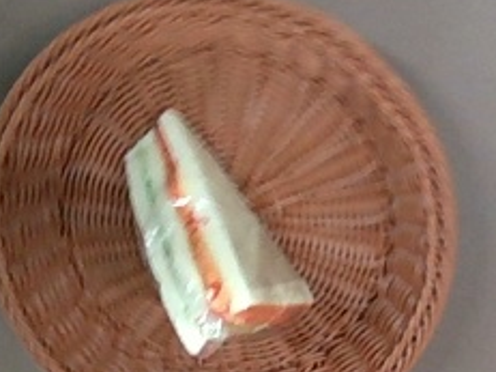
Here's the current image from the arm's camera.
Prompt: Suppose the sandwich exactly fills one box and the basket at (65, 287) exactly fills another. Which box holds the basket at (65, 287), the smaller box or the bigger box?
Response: The bigger box

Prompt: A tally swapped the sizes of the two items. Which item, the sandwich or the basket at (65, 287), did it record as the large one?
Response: The sandwich

